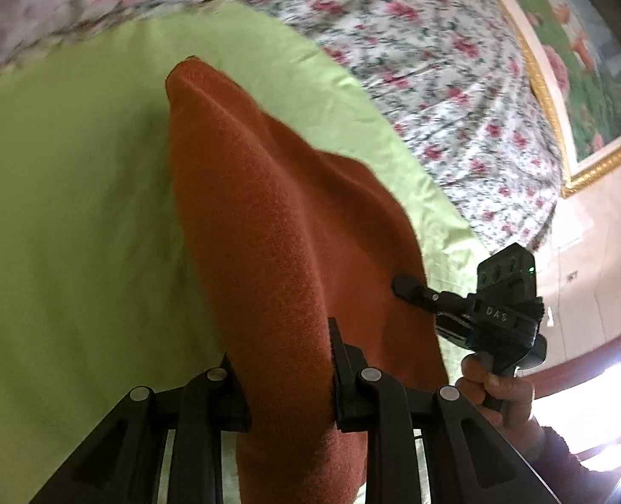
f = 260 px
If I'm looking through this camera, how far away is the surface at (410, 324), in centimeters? 19.6 centimetres
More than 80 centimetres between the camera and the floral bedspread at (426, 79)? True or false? false
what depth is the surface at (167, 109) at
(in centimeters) 17.7 centimetres
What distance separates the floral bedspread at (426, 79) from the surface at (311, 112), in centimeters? 23.0 centimetres
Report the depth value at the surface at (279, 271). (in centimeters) 8.2 centimetres
